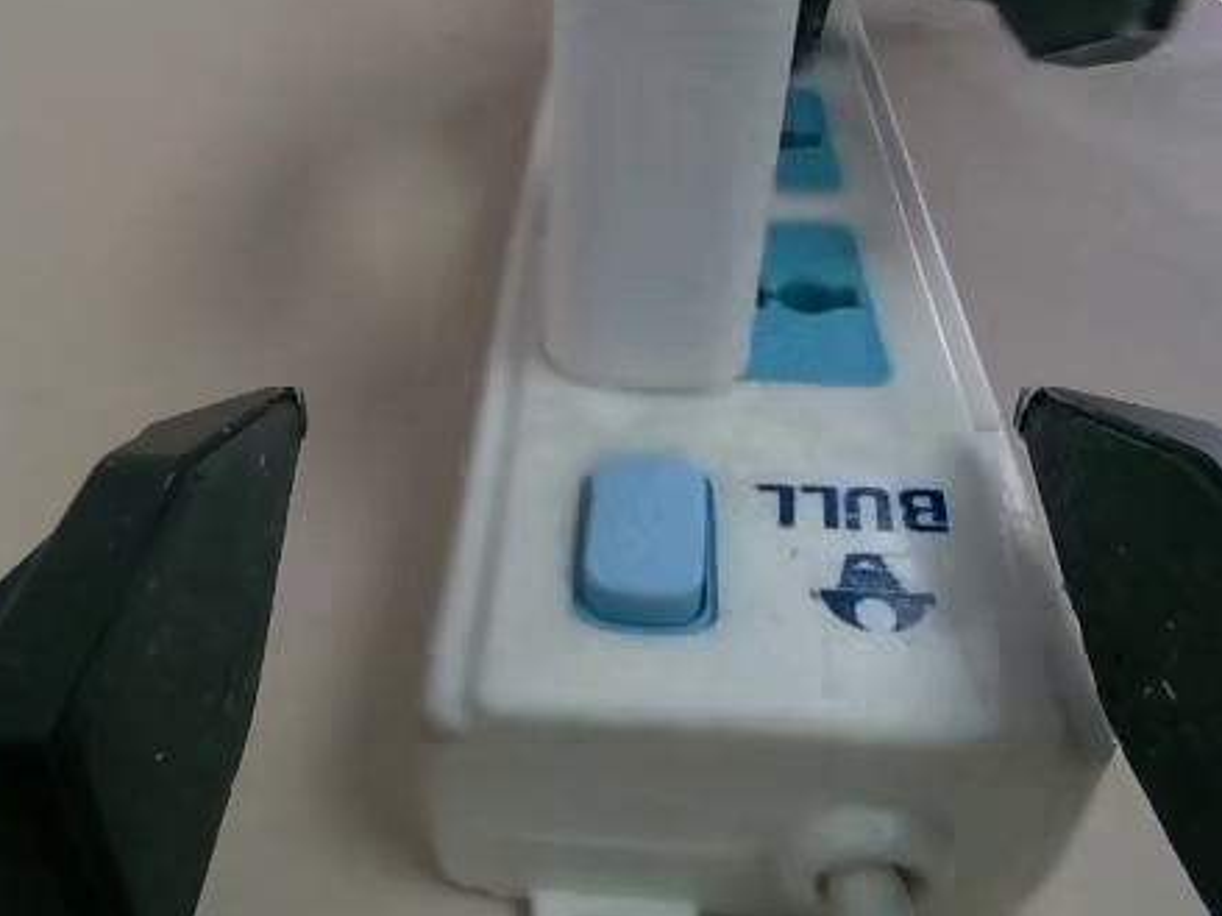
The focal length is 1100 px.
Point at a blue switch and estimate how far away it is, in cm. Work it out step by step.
Location: (644, 577)
Opposite edges: (580, 544), (713, 544)
Span in the image = 713 - 580 = 133 px
Real span ≈ 1.3 cm
Distance = focal length · real span / span in the image = 1100 · 1.3 / 133 = 10.8 cm
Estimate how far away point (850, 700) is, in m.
0.094
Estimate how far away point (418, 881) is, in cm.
11.4
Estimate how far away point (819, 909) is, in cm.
10.6
